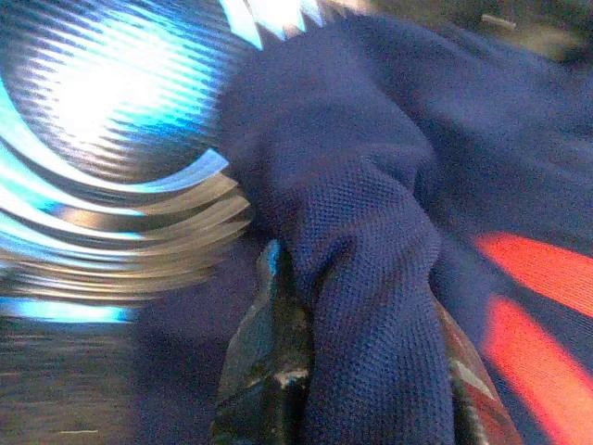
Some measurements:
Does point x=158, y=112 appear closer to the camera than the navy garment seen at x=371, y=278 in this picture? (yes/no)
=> no
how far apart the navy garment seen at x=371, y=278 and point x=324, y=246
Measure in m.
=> approx. 0.010 m
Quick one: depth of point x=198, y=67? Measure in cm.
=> approx. 48.4 cm
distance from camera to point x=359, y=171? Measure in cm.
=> approx. 6.9 cm
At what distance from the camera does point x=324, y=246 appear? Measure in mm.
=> approx. 63 mm
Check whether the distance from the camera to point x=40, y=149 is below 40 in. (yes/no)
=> yes
